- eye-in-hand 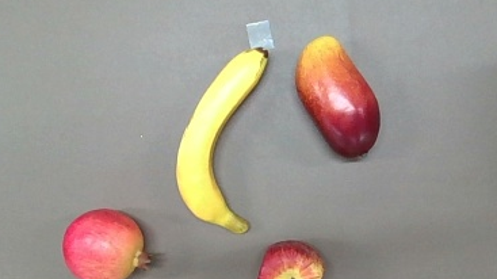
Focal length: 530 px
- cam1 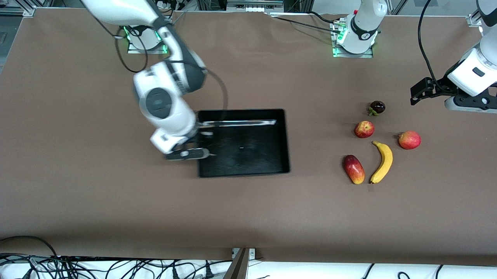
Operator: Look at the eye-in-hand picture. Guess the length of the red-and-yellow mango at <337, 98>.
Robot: Approximately 114mm
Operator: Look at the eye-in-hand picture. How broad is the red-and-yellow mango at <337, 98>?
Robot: Approximately 61mm
